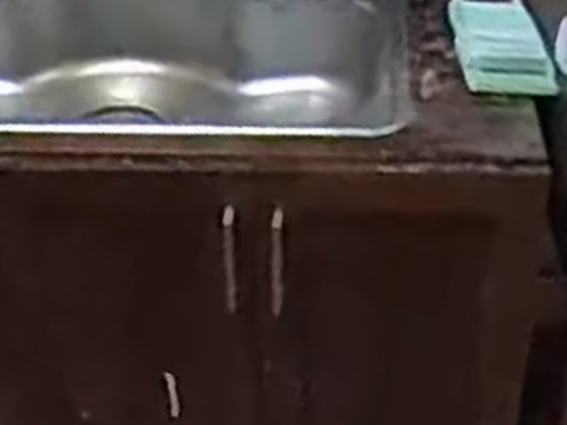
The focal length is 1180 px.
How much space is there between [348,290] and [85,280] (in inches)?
13.52

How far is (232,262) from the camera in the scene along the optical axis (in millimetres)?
1434

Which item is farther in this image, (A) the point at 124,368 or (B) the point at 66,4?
(B) the point at 66,4

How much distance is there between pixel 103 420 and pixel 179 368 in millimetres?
147

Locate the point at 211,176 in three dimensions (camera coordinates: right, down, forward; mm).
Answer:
(-87, -44, 1426)

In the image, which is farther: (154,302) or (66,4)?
(66,4)

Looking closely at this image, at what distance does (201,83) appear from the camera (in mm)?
1860

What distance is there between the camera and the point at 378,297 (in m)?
1.478

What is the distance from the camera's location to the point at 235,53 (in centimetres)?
183.9

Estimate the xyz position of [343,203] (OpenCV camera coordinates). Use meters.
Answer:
(0.070, -0.011, 1.424)

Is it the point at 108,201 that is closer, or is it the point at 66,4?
the point at 108,201

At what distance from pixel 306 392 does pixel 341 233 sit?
0.221 m

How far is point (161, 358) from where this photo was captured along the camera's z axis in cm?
157.1

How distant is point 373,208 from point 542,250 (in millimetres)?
195

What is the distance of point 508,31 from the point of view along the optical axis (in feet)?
5.005

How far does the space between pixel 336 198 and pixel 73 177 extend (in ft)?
1.086

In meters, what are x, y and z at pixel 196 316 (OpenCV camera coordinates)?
(-0.111, 0.133, 1.513)

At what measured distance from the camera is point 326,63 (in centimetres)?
180.5

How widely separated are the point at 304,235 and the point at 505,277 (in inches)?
9.40

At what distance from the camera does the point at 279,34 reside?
1.812m

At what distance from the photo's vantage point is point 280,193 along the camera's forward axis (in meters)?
1.416
